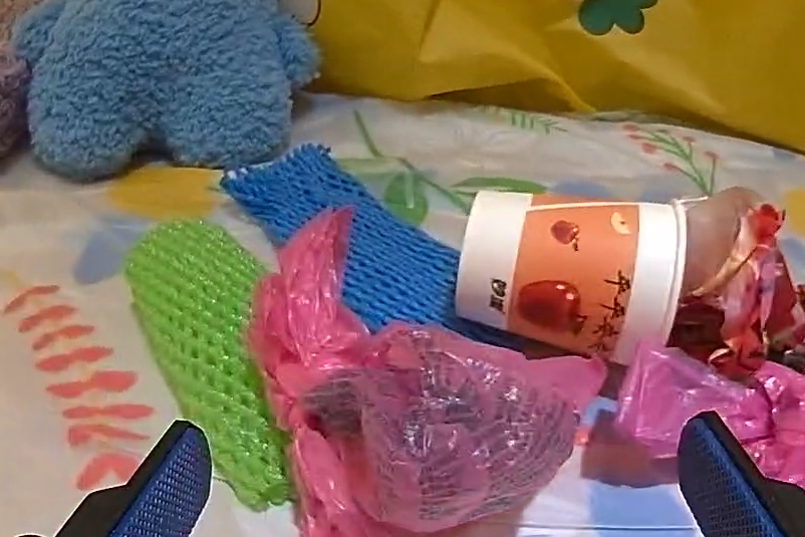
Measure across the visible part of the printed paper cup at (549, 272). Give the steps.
Real span ≈ 7.6 cm
Opposite edges: (460, 263), (679, 287)
Span in pixels = √((679 − 460)² + (287 − 263)²) = 220 px
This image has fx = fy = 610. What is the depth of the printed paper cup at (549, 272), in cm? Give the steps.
Distance from the camera = focal length × real span / span in pixels = 610 × 7.6 / 220 = 21.1 cm
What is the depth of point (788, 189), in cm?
41.3
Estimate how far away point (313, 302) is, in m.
0.163
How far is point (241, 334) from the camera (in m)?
0.200
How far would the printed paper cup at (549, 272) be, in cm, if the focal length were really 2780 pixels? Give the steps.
Distance from the camera = focal length × real span / span in pixels = 2780 × 7.6 / 220 = 96.0 cm
